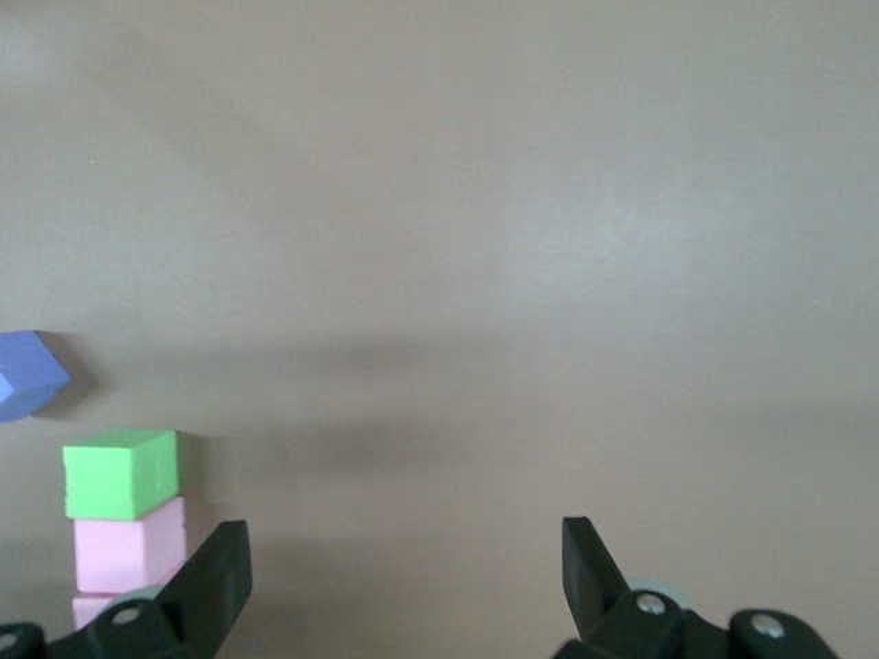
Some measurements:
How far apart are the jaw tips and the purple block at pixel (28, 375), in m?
0.449
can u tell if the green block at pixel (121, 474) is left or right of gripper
left
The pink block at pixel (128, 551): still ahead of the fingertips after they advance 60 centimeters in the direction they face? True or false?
false
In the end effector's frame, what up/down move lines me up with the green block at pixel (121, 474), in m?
0.085 down
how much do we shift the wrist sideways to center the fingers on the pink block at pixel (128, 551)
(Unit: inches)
9.6 left
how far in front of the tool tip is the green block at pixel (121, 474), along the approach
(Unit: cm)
25.4
